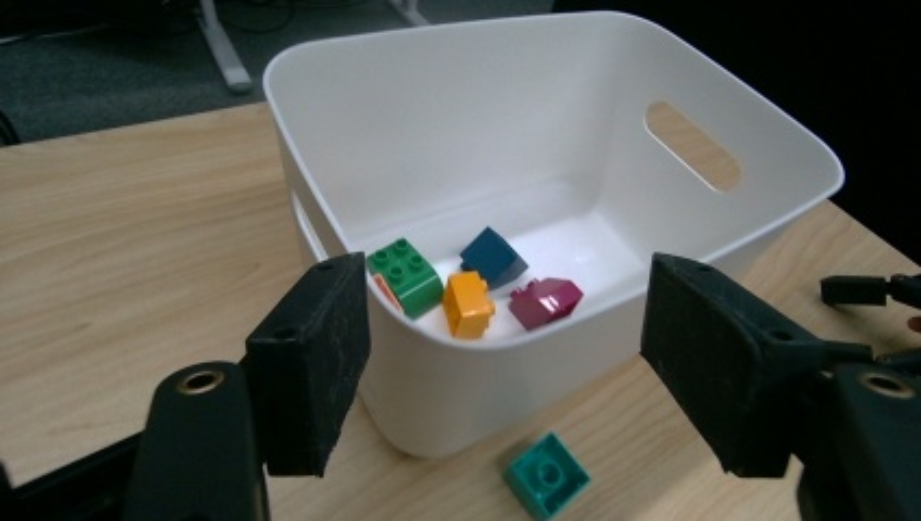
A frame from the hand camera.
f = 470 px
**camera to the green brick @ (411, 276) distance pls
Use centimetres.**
About 29.8 cm.

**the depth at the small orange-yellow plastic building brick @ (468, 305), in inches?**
About 11.4 in.

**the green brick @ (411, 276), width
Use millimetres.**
About 29 mm.

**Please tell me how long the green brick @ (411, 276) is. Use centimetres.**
About 5.1 cm.

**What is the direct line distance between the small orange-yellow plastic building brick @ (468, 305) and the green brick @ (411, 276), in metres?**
About 0.040 m.

